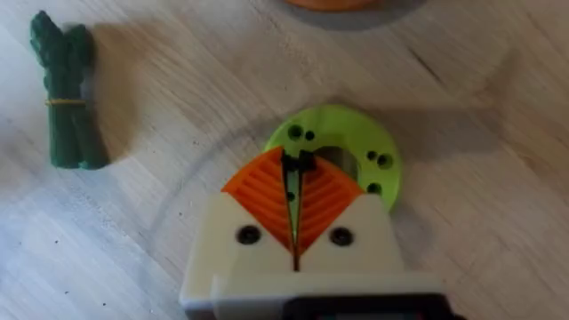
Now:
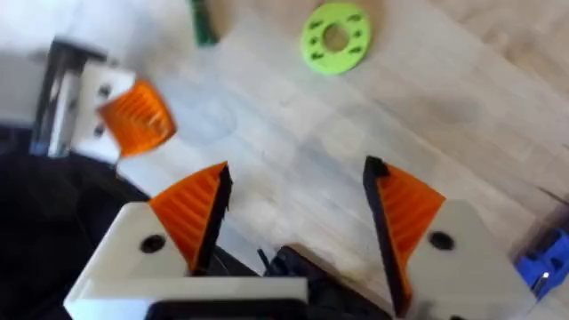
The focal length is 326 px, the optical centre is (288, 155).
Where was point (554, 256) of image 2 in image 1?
out of view
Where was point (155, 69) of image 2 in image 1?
out of view
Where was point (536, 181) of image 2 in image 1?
out of view
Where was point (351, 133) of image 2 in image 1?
out of view
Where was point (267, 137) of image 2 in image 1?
out of view
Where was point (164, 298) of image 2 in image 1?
on the gripper
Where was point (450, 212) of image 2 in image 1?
on the gripper
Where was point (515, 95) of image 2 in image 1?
out of view
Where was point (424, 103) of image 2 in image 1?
out of view
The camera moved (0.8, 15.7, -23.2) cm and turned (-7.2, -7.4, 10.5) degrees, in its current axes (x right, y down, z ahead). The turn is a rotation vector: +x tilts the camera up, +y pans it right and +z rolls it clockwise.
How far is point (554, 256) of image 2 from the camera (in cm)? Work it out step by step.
Same point in image 1: out of view, so can't triangulate
Depth ~ 43.7 cm
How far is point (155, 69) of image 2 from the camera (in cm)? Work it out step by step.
Same point in image 1: out of view, so can't triangulate
Depth ~ 51.2 cm
